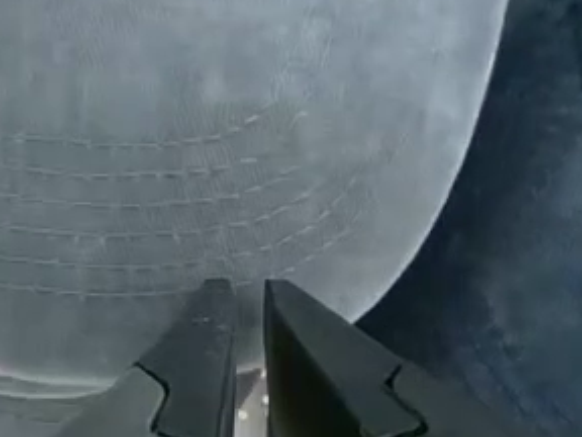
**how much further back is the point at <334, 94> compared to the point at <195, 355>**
5.3 cm

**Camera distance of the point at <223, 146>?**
12.6 cm

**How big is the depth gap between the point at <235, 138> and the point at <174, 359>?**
5.1 cm

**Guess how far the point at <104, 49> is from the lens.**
12.1 cm

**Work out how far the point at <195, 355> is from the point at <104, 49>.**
6.9 cm

